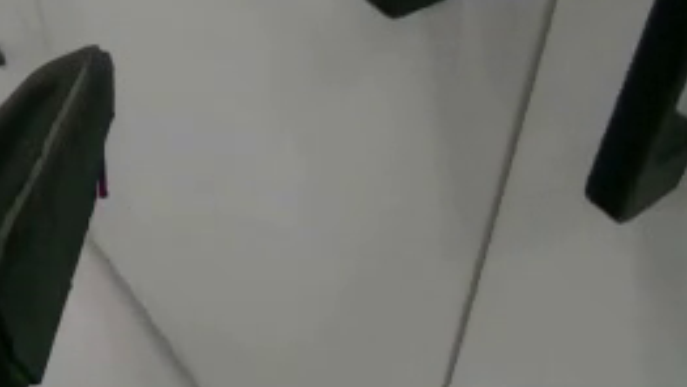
[request] How far away does the spot at pixel 346,275 sit from the point where this was shot? (Unit: millimetres) Roughly is fine. Say it as you would aloud.
[reply] three hundred fifty-two millimetres
[request] How far back from the lens is the spot at pixel 390,160? (Unit: millimetres) Roughly is fine. Say it as you would aloud.
[reply] two hundred eighty-eight millimetres
[request] Find the distance between the spot at pixel 228,132 and the camera. (Unit: millimetres) Roughly is fine. Say it as you would aloud.
[reply] three hundred ninety-two millimetres
[request] closer to camera: the spot at pixel 450,262 or the spot at pixel 131,58?
[reply] the spot at pixel 450,262
[request] Taking depth into account, what's the distance between the spot at pixel 228,132 and the spot at pixel 267,288? (Unit: millimetres) Roughly is fine. Say it as you would aloud.
[reply] eighty-nine millimetres
